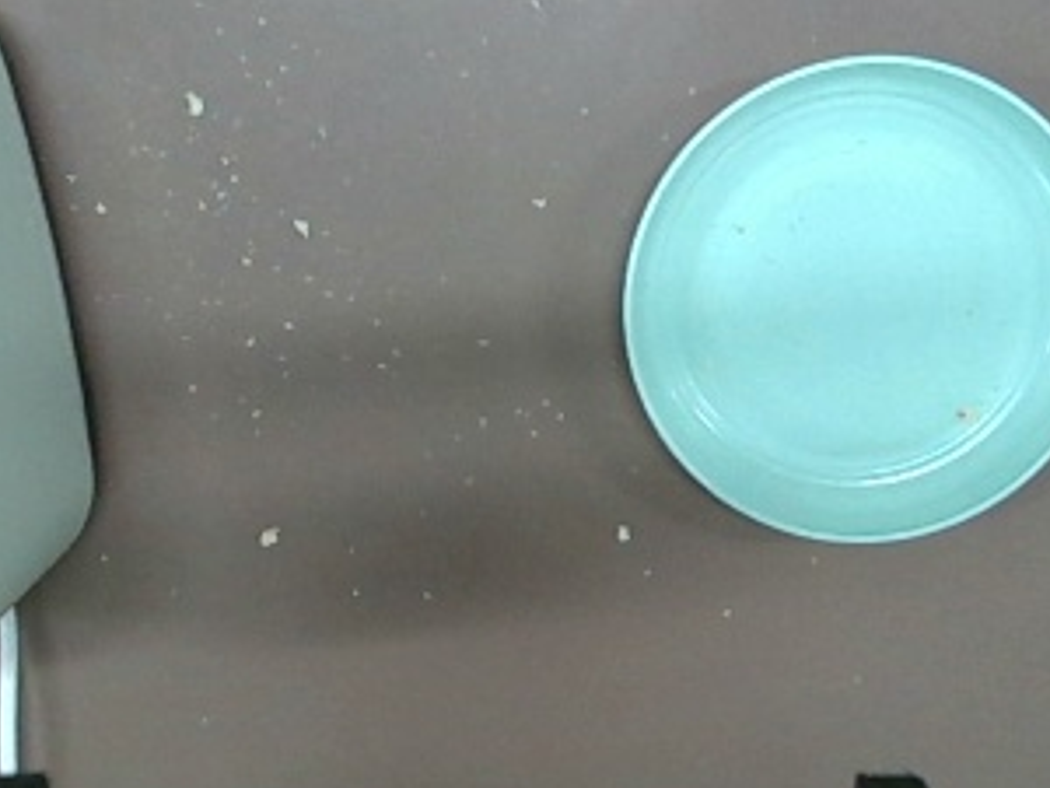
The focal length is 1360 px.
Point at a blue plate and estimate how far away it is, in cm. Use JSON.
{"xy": [869, 274], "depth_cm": 55.8}
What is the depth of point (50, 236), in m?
0.544
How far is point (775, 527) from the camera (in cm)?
56.3
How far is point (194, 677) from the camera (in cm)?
59.1
